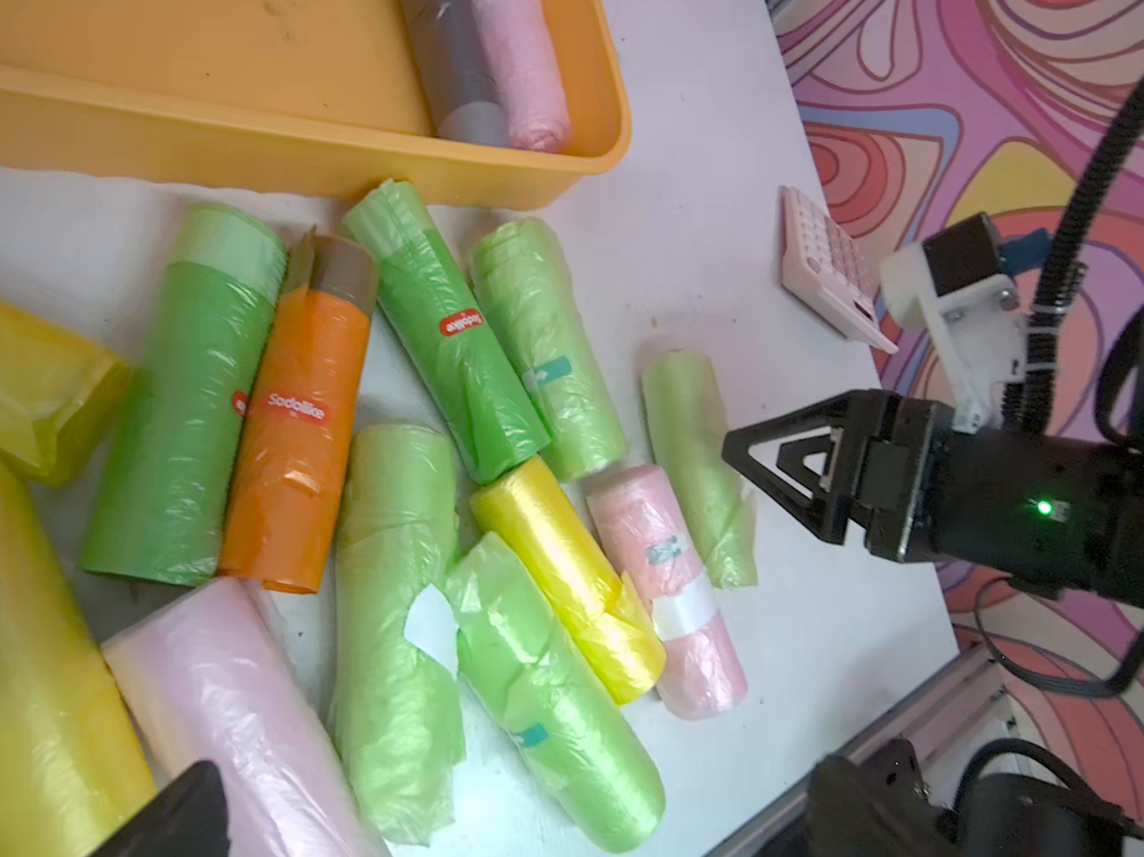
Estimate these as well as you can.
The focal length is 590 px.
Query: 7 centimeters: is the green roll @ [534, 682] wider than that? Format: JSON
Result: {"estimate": false}
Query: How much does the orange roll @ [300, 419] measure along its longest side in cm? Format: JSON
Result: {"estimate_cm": 14.5}
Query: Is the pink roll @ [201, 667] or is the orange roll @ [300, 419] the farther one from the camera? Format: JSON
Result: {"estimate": "orange roll"}
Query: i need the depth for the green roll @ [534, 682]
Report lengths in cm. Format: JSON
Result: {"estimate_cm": 26.9}
